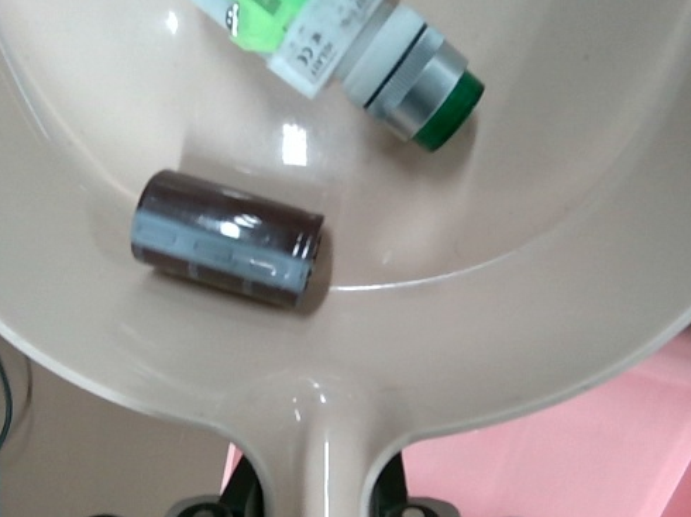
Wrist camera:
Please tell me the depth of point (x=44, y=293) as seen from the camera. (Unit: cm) Looks like 14.5 centimeters.
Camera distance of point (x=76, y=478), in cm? Point (x=76, y=478) sits about 48.3 centimeters away.
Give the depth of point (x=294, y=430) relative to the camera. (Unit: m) Approximately 0.141 meters.
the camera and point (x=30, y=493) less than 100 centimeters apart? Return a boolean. true
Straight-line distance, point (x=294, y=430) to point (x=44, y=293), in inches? Estimated: 3.0 inches.
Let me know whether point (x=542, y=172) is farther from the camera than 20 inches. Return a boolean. false
